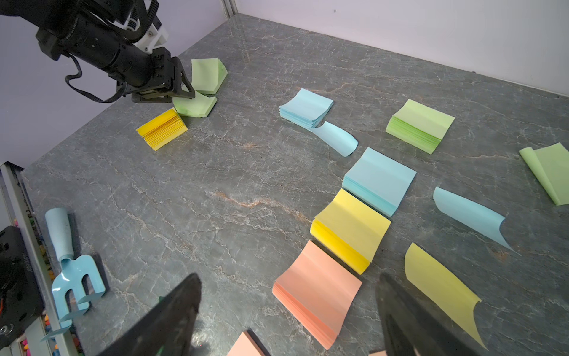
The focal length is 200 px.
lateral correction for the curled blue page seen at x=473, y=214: right
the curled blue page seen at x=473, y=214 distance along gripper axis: 146 mm
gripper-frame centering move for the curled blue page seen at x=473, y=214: 239 mm right, then 71 mm down
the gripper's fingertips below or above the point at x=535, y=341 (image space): above
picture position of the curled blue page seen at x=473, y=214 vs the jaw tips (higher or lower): higher
